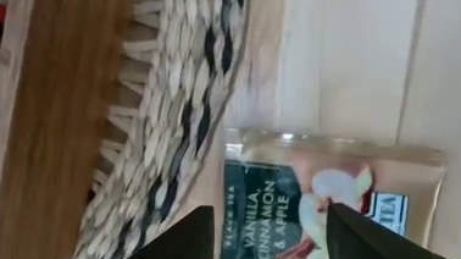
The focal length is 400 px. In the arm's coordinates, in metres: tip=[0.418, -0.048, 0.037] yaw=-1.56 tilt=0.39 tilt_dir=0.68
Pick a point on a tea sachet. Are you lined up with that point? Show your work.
Tea sachet: pixel (268, 215)
Spot straight below the gripper: (289, 203)
Error right in the picture ~ -0.007 m
Error up in the picture ~ -0.005 m
Picture right, in the arm's axes = (cos(yaw), sin(yaw)) = (cos(-1.56), sin(-1.56)) = (0.011, -1.000)
Picture up, in the arm's axes = (-sin(yaw), cos(yaw)) = (1.000, 0.011)
Move = error right * picture right + error up * picture up = -0.007 * (0.011, -1.000) + (-0.005) * (1.000, 0.011) = (-0.005, 0.007) m
Target = tip + move = (0.418, -0.048) + (-0.005, 0.007) = (0.413, -0.041) m
Distance to move = sqrt((-0.005)**2 + 0.007**2) = 0.009 m
Lined up (within 0.02 m)? 0.009 < 0.02, so yes
